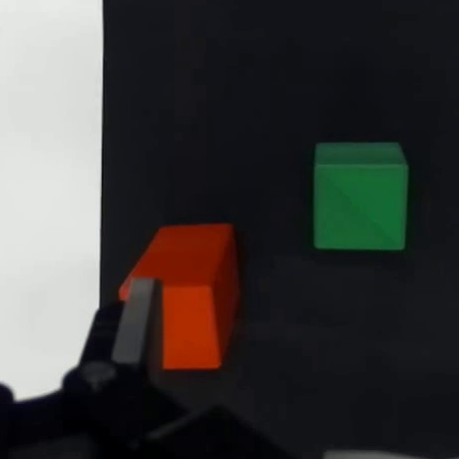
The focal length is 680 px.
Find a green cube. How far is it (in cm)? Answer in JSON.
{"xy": [362, 169], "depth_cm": 36.6}
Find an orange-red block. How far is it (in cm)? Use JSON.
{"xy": [189, 256], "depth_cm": 39.3}
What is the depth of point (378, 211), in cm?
37.3
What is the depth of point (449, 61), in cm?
38.9
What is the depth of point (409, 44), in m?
0.389
